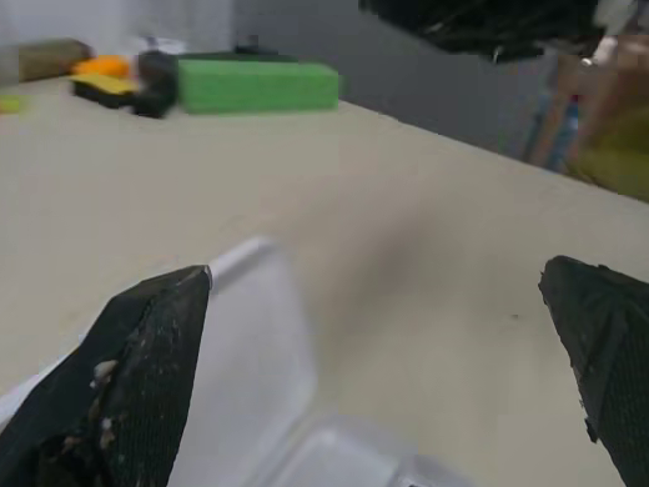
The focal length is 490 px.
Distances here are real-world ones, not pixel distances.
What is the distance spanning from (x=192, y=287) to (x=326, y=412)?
177mm

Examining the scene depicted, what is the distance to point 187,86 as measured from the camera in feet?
1.859

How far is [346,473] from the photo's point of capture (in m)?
0.224

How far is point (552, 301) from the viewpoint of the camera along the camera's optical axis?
10.0cm

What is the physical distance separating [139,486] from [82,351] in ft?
0.067

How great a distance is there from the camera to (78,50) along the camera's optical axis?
24.96 inches

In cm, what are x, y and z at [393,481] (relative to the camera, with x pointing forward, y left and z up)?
(22.5, -3.2, -10.9)

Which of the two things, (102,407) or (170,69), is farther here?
(170,69)

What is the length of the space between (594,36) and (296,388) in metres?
0.204

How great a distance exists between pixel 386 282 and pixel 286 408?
0.428 ft

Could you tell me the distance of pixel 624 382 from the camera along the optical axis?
2.92 inches

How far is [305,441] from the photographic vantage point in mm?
236

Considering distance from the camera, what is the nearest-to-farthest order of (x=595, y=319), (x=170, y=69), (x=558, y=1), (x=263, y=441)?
(x=595, y=319) < (x=558, y=1) < (x=263, y=441) < (x=170, y=69)

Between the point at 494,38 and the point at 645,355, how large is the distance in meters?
0.118

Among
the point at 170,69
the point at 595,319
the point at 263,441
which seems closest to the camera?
the point at 595,319

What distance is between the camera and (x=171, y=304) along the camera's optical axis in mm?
83

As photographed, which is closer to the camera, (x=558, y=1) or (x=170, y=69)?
(x=558, y=1)

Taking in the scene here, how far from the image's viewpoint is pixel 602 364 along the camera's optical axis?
80 mm

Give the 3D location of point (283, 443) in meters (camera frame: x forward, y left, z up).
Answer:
(0.234, 0.019, -0.095)

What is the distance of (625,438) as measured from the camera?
74mm

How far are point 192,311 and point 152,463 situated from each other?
28mm

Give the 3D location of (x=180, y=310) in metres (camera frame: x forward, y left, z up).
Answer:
(0.086, 0.025, -0.012)
